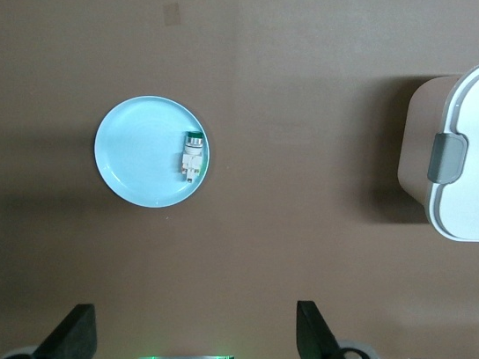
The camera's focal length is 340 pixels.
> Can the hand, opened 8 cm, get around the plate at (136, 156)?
Nope.
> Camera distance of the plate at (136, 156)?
Close to 0.57 m.
